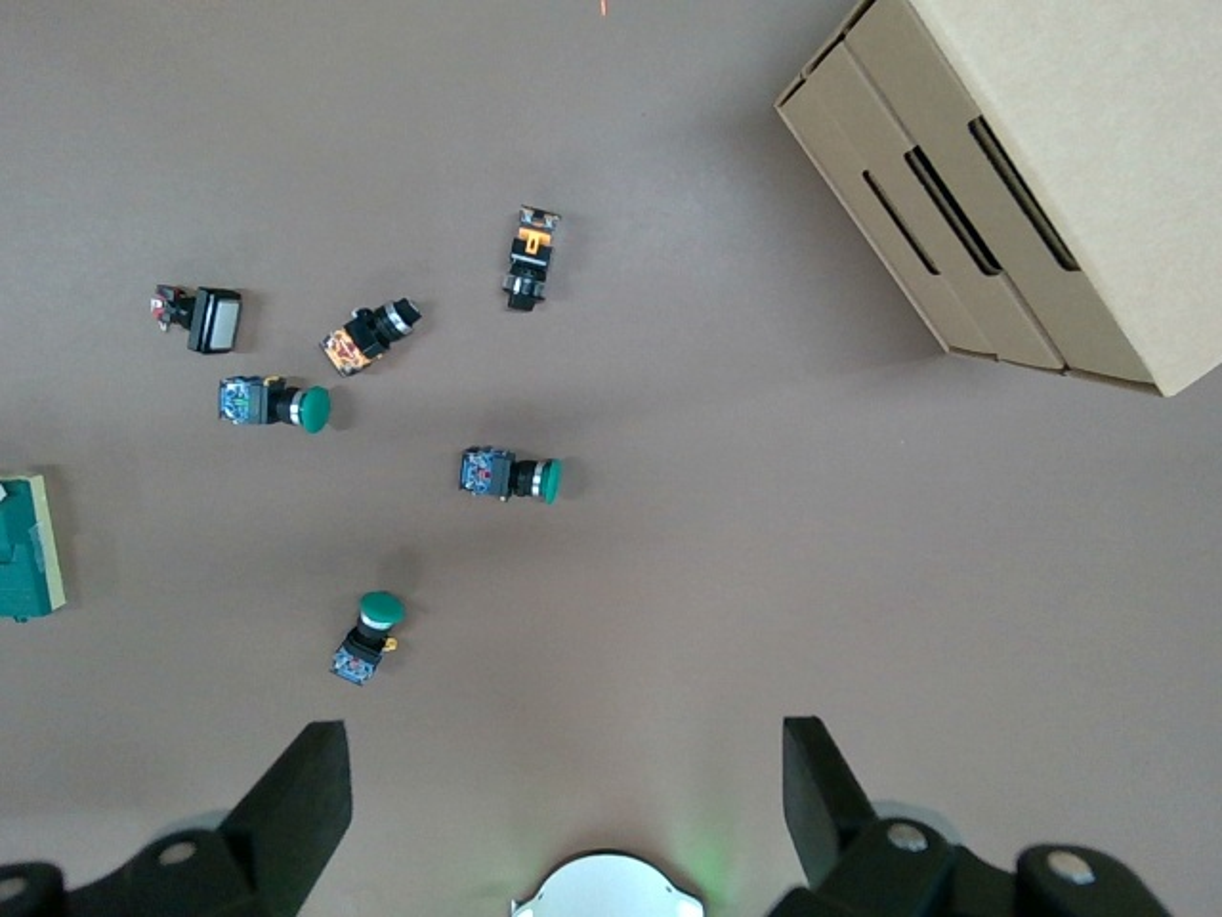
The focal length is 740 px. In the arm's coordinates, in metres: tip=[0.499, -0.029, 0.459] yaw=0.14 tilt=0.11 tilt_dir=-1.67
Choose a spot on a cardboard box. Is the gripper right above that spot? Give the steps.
Cardboard box: at (1032, 170)
Where the gripper would land: (610, 412)
Error right in the picture: about 0.200 m
Error up in the picture: about 0.148 m
Picture right, in the arm's axes = (cos(yaw), sin(yaw)) = (cos(0.14), sin(0.14)) = (0.990, 0.140)
Picture up, in the arm's axes = (-sin(yaw), cos(yaw)) = (-0.140, 0.990)
Move = error right * picture right + error up * picture up = 0.200 * (0.990, 0.140) + 0.148 * (-0.140, 0.990) = (0.177, 0.175) m
Target = tip + move = (0.499, -0.029) + (0.177, 0.175) = (0.676, 0.146) m
Distance to move = sqrt(0.177^2 + 0.175^2) = 0.249 m
Lined up (within 0.02 m)? 0.249 >= 0.02, so no
